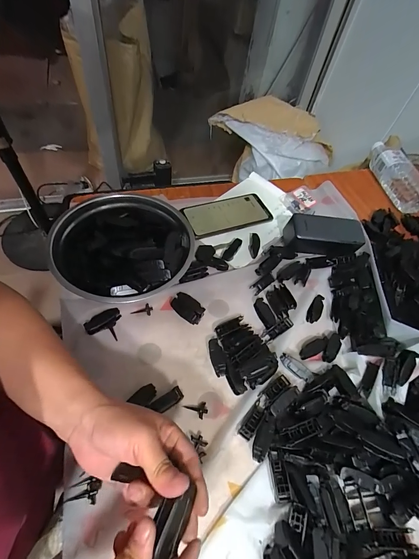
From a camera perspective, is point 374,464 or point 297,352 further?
point 297,352

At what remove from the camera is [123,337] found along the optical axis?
400mm

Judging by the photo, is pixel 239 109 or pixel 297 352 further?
pixel 239 109

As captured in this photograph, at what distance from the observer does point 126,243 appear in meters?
0.415

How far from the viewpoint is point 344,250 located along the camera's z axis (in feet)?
1.676

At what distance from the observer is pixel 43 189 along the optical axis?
4.045ft

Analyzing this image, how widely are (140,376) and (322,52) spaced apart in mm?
1183

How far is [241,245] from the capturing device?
0.503 metres

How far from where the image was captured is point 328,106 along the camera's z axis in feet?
3.824

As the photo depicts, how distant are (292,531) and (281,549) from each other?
0.020 meters

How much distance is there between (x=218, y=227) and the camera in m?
0.517

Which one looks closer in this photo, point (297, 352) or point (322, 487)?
point (322, 487)

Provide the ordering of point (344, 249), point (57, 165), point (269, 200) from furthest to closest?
point (57, 165)
point (269, 200)
point (344, 249)

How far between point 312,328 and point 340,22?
1.041m

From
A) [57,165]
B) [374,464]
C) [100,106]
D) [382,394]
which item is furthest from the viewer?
[57,165]

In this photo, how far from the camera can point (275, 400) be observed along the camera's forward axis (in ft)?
1.191

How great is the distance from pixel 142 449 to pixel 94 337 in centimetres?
20.5

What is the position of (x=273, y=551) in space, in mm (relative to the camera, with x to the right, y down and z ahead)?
(63, 266, 281)

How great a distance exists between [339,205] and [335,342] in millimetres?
295

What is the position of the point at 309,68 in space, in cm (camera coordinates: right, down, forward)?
(36.1, -76.4, 104.2)

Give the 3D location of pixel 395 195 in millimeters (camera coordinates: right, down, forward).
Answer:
(412, -185, 637)

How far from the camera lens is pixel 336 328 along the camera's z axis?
0.446m
